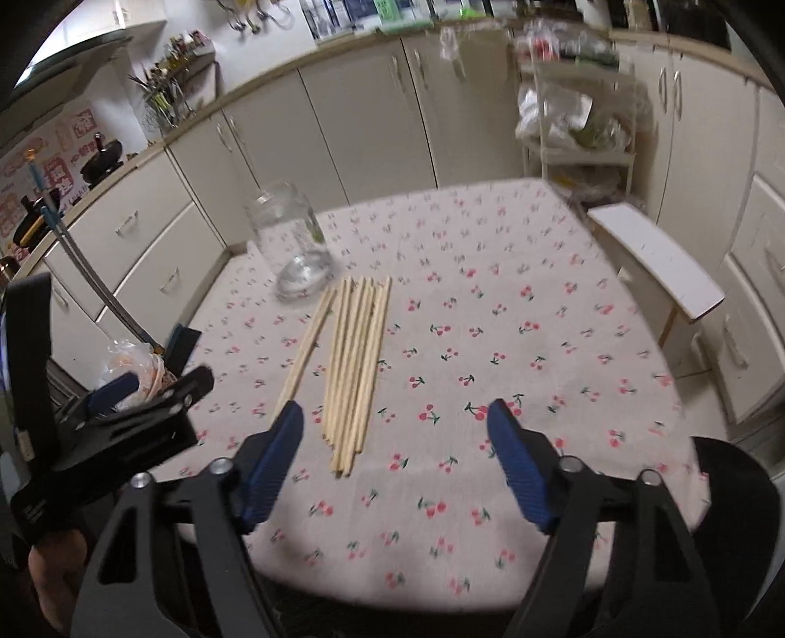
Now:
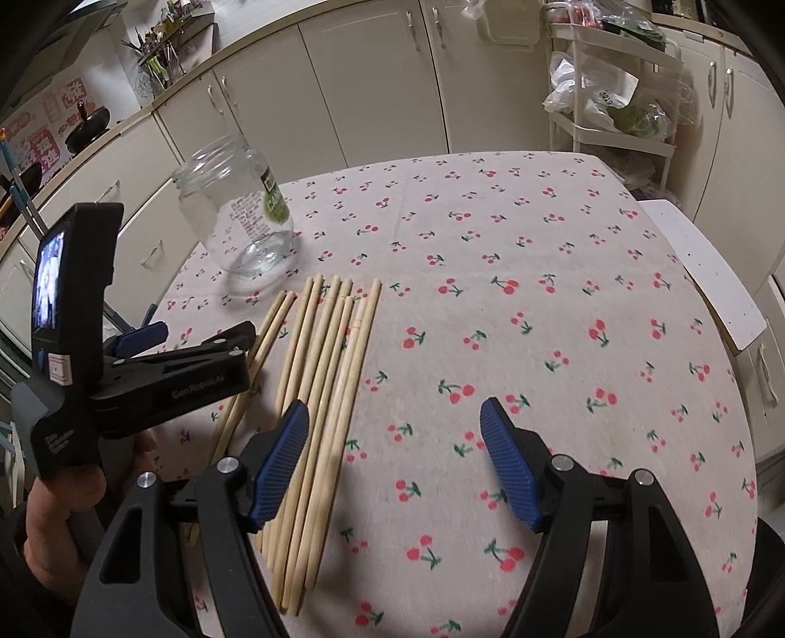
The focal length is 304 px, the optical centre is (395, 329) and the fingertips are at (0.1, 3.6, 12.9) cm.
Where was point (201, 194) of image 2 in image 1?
[266, 223]
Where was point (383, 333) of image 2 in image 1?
[395, 311]
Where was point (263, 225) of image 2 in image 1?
[304, 246]
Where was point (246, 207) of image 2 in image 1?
[293, 234]
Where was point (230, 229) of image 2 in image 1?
[282, 248]
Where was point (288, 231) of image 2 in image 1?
[321, 250]
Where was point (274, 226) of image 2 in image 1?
[313, 246]
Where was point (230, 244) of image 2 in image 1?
[281, 259]
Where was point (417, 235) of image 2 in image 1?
[413, 248]
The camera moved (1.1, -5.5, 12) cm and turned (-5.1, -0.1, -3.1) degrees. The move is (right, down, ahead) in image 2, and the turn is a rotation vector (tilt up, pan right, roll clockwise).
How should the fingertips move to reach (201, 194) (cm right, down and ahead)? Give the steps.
Same point in image 1: (266, 223)
Lens distortion: too large to triangulate
Estimated depth ≈ 17.7 cm
Right of the camera ≈ -14.5 cm
Down from the camera ≈ -10.1 cm
From the fingertips = (right, down, depth) − fingertips = (-14.5, -10.1, 17.7) − (0.1, 3.6, 12.9) = (-14.6, -13.7, 4.8) cm
Is that point where the fingertips would close? no
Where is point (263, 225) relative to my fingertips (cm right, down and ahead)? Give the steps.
Same point in image 1: (304, 246)
Lens distortion: too large to triangulate
Estimated depth ≈ 22.1 cm
Right of the camera ≈ -10.8 cm
Down from the camera ≈ -8.5 cm
From the fingertips = (right, down, depth) − fingertips = (-10.8, -8.5, 22.1) − (0.1, 3.6, 12.9) = (-10.9, -12.1, 9.2) cm
Is that point where the fingertips would close? no
